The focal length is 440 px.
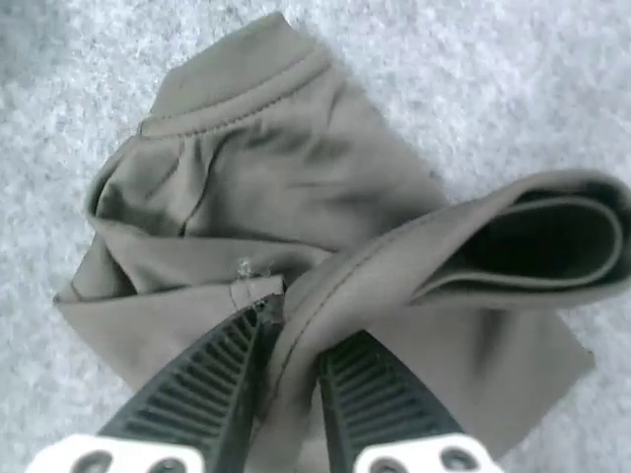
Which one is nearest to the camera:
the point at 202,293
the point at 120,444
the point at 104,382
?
the point at 120,444

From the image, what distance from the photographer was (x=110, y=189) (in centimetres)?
16.4

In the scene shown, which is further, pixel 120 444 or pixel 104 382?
pixel 104 382

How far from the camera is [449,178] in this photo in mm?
184

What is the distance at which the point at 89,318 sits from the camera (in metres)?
0.166

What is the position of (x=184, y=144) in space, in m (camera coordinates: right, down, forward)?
(-0.051, -0.033, 0.161)

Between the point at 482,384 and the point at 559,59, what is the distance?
0.137 m

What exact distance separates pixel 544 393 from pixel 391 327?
0.075 m

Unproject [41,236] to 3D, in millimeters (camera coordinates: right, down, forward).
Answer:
(-110, 0, 174)

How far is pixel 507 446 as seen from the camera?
19.4cm

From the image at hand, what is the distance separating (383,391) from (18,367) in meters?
0.164

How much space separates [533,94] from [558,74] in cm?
1.3

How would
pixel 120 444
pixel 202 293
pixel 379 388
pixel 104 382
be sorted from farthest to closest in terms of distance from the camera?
pixel 104 382, pixel 202 293, pixel 379 388, pixel 120 444

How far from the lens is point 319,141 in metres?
0.165

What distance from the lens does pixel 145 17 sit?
165 millimetres

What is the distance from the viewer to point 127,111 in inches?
6.66

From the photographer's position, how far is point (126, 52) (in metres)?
0.166

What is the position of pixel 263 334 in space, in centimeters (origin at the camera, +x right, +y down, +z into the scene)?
(-1.6, 2.6, 11.6)

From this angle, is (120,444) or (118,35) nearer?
(120,444)

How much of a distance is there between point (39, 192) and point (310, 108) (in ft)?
0.356

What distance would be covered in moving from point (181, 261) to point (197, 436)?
0.093m

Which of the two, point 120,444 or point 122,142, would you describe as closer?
point 120,444

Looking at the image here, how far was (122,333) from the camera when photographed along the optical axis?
167 mm
